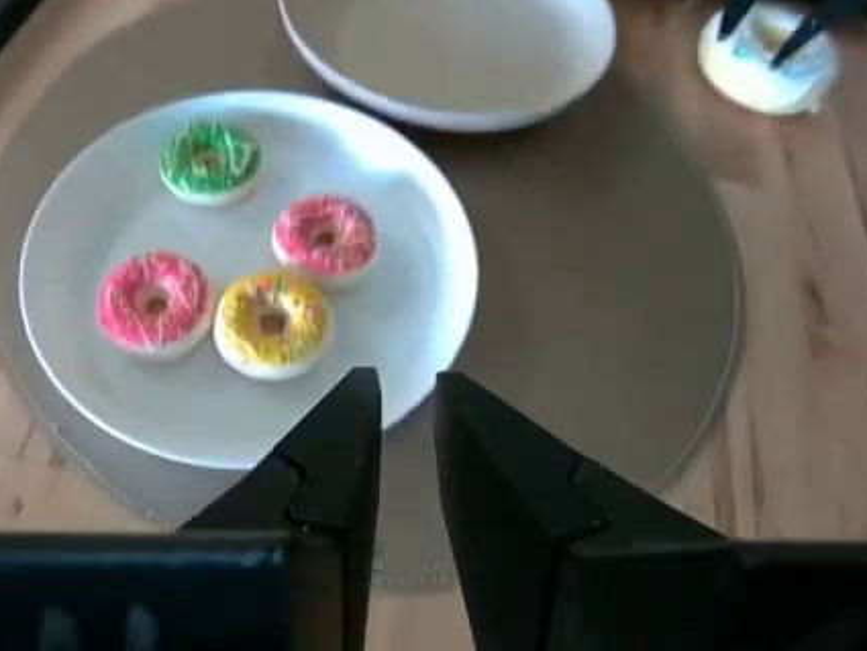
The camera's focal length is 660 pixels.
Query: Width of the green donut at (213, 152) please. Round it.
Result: 5 cm
